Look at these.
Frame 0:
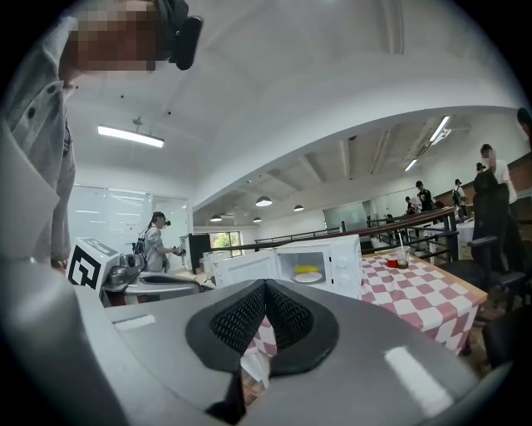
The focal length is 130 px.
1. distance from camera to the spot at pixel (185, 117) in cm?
approx. 192 cm
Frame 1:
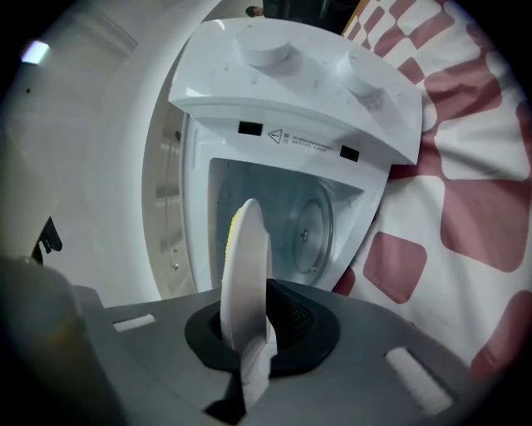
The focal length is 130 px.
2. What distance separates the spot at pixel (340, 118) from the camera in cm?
approx. 7 cm
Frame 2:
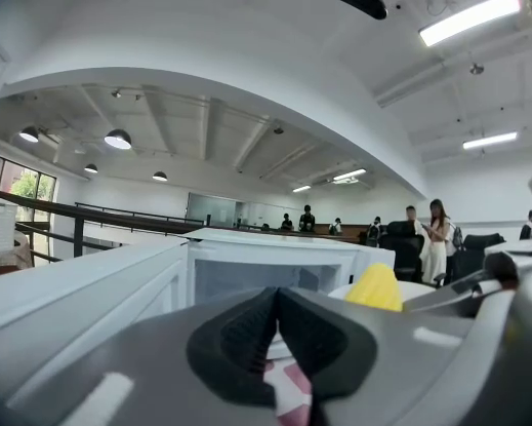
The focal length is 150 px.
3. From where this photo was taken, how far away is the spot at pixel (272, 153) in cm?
approx. 422 cm
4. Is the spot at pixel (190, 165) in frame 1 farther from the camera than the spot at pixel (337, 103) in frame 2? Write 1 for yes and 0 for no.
0
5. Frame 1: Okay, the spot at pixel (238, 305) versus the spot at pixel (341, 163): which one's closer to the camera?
the spot at pixel (238, 305)
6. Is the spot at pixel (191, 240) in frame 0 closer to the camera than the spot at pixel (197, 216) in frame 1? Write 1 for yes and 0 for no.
0
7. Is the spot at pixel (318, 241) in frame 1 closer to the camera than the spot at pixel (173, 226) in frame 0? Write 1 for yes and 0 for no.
1
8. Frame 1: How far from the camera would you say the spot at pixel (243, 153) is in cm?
approx. 11 cm
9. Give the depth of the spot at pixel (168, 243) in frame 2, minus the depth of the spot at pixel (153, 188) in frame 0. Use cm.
-235 cm
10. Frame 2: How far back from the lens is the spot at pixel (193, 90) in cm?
approx. 110 cm
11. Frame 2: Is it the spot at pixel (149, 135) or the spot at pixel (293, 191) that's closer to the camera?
the spot at pixel (149, 135)
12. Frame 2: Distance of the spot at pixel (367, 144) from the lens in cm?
approx. 179 cm
